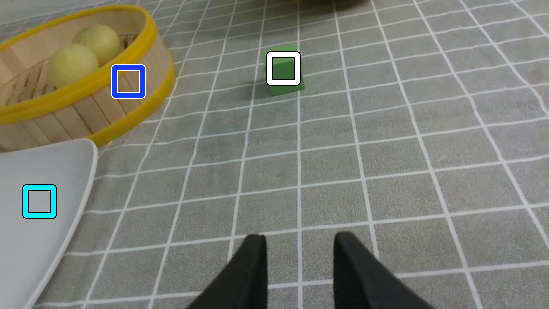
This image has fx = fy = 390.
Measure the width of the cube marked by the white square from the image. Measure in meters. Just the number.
0.036
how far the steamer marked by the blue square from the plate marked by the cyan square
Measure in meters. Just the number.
0.138
